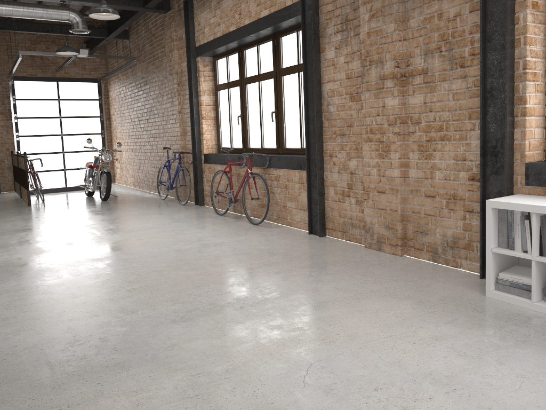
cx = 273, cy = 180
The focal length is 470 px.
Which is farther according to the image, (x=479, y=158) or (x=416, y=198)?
(x=416, y=198)

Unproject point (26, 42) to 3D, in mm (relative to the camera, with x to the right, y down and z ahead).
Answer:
(-6396, -3584, 12274)

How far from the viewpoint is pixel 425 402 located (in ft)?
6.78

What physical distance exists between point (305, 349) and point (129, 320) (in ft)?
4.14

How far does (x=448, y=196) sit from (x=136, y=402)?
9.63ft

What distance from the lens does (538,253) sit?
302cm

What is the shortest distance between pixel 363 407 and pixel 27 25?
1070 centimetres

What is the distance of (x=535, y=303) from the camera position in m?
3.02

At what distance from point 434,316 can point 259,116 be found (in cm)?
458

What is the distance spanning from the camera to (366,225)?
4.80 m

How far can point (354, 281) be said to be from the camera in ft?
12.4

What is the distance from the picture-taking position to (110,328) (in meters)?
3.04

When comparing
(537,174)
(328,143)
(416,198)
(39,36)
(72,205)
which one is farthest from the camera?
(39,36)

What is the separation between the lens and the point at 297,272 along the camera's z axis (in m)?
4.08

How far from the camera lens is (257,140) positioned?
23.4 feet

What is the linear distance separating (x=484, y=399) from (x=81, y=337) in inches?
89.3

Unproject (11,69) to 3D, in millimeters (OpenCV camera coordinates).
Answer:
(-6117, -2602, 11045)

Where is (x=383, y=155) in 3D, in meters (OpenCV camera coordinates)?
(1.06, -0.25, 4.51)

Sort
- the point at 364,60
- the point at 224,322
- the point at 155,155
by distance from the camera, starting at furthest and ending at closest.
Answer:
the point at 155,155 > the point at 364,60 > the point at 224,322

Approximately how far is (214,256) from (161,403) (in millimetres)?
2624

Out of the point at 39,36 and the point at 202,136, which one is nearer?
the point at 202,136

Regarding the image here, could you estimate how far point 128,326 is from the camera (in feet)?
9.98

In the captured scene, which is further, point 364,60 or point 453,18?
point 364,60
